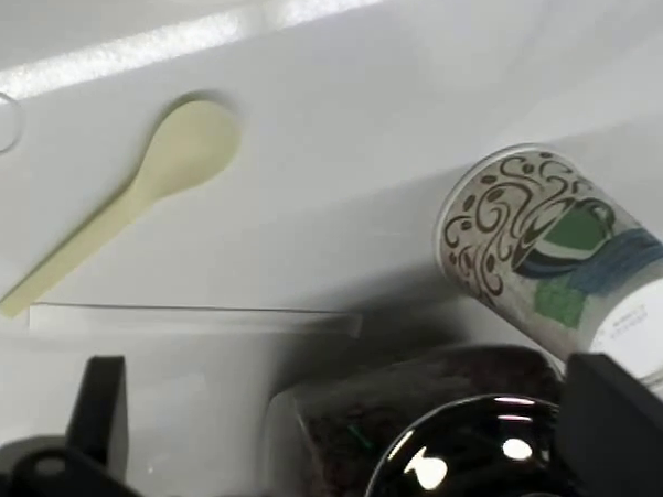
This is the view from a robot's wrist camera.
- Can you see whether pixel (19, 118) or pixel (63, 342) is farther from the camera?
= pixel (63, 342)
- Can you see whether pixel (7, 172) or pixel (275, 470) is farther from the camera?
= pixel (275, 470)
- Can you see whether pixel (241, 1) or pixel (367, 192) is farther from the camera?
= pixel (367, 192)
- Compute the depth of pixel (369, 421) in camera coordinates. Give it in cm. Leave out the unit.
= 37.2
- Say how far pixel (369, 421) is from pixel (19, 118). Give it in cm. Leave out the unit.
= 20.6
